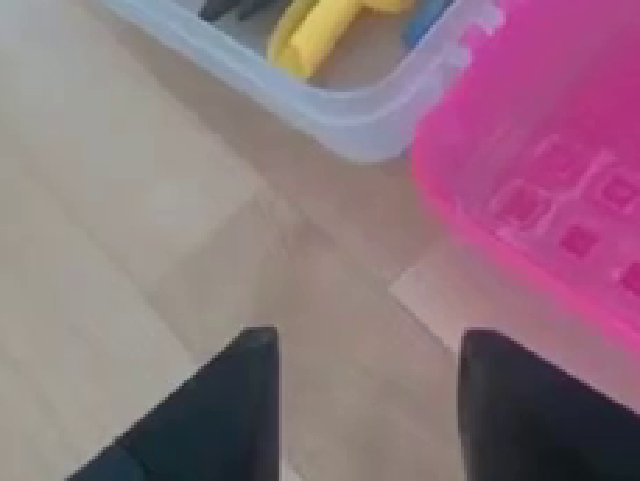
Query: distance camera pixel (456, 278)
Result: 23.0 centimetres
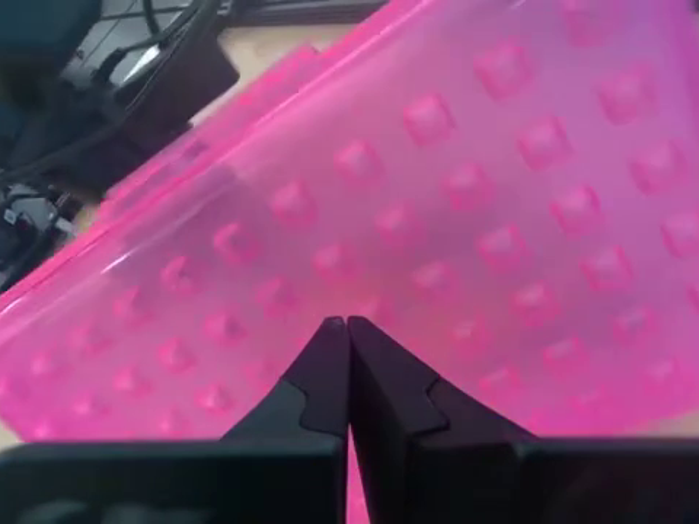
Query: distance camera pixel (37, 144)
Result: 21.6 centimetres
